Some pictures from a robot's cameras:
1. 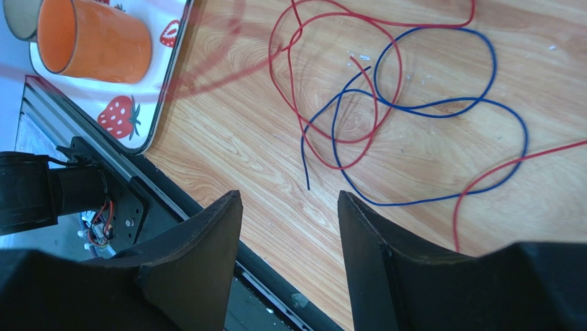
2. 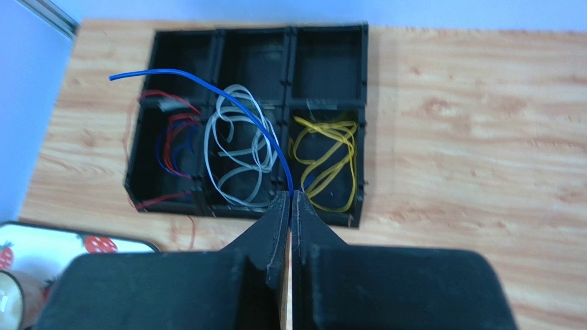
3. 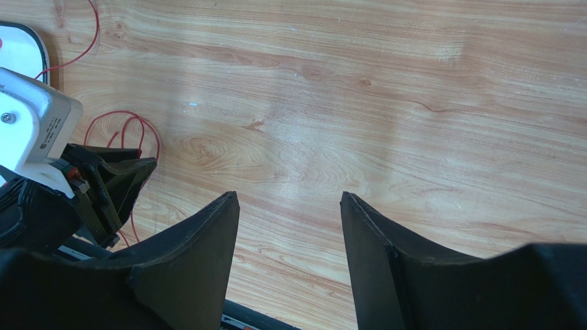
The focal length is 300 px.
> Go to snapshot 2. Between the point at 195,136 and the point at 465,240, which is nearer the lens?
The point at 465,240
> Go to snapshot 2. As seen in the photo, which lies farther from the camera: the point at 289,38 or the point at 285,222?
The point at 289,38
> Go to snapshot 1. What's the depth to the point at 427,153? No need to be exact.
Approximately 22 centimeters
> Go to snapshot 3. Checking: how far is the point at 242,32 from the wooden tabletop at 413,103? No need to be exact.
Approximately 17 centimeters
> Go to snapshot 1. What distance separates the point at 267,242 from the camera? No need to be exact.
Approximately 30 centimeters
